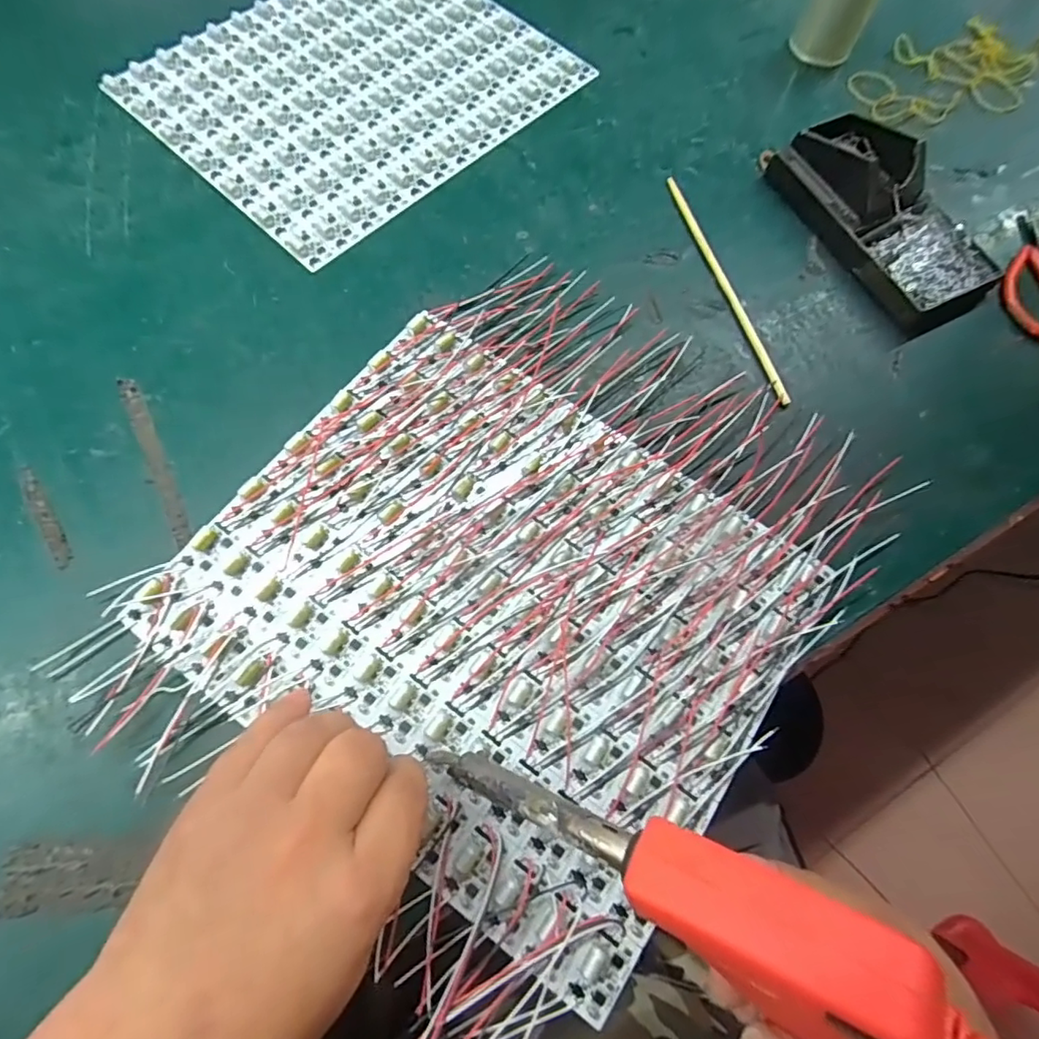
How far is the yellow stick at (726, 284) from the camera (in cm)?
36.6
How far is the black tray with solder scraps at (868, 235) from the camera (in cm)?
37.2
